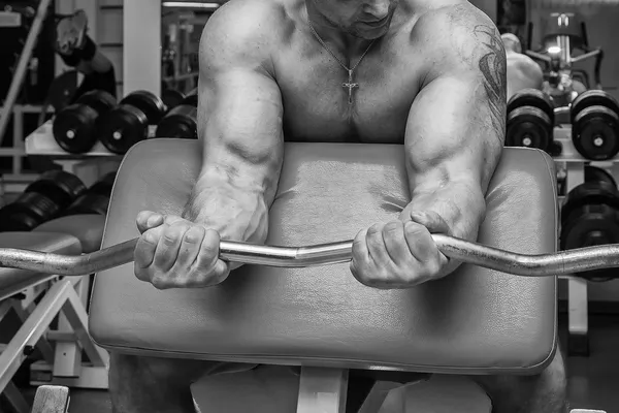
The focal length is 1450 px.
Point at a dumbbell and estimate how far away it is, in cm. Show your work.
Location: (130, 121)
Opposite edges: (101, 143), (159, 97)
Apparent span = sqrt((159 - 101)**2 + (143 - 97)**2) = 74 px
Actual span ~ 24.0 cm
Depth = focal length * actual span / apparent span = 1450 * 24.0 / 74 = 470.3 cm
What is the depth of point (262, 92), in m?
2.136
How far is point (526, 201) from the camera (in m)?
2.035
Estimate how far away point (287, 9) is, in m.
2.196
